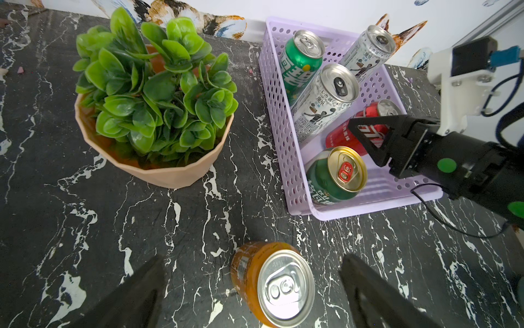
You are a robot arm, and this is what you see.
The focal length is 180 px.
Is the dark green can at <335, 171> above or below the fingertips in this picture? above
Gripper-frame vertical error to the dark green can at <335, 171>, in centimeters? 2.1 cm down
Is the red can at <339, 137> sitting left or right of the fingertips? right
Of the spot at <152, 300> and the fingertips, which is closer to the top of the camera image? the fingertips
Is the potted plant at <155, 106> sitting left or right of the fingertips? left
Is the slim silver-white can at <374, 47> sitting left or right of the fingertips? right
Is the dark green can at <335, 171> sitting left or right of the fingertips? right
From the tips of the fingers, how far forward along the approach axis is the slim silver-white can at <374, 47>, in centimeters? 26.1 cm
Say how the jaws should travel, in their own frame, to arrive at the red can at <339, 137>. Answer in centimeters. 14.9 cm right / 2.6 cm down / 24.7 cm forward
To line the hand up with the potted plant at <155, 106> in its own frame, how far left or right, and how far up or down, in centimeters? 8.2 cm left / 5.7 cm up
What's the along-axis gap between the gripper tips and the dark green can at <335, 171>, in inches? 4.9 in
